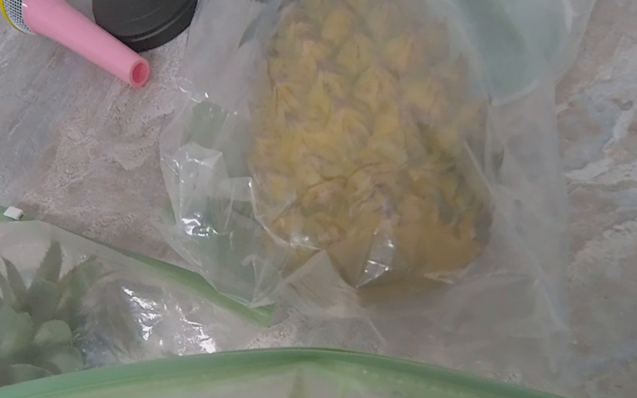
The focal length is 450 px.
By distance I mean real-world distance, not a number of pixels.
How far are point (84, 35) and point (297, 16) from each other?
23.9 centimetres

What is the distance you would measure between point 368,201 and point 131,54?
0.278 metres

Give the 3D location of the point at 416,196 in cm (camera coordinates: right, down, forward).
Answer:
(3.3, 0.1, 17.0)

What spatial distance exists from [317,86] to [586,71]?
0.181 meters

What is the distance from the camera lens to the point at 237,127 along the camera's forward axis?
20.6 centimetres

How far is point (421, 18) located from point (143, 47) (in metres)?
0.268

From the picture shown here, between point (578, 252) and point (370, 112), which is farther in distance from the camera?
point (578, 252)

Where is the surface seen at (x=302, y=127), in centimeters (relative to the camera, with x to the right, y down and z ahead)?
(-0.9, -2.5, 19.4)

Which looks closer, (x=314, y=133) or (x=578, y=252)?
(x=314, y=133)

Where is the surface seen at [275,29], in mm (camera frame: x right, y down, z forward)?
(-23, -74, 233)

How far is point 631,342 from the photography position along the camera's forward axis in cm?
22.8

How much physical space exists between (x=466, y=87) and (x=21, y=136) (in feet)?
1.246

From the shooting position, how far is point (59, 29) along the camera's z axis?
381 mm

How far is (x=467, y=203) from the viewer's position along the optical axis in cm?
17.9

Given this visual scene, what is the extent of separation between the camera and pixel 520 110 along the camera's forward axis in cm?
29.2

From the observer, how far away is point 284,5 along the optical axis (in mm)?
239

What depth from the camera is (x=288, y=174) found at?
191 mm

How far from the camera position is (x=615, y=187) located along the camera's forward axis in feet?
0.857

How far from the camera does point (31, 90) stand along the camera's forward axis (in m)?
0.415

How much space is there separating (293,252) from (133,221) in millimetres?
190
